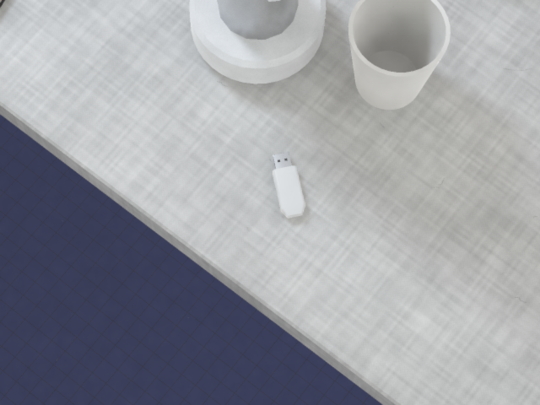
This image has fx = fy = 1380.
the USB stick near x=288, y=186 width across = 18 mm.
line length the USB stick near x=288, y=186 to the cup near x=396, y=48 = 137 mm.
the USB stick near x=288, y=186 maximum length = 49 mm.
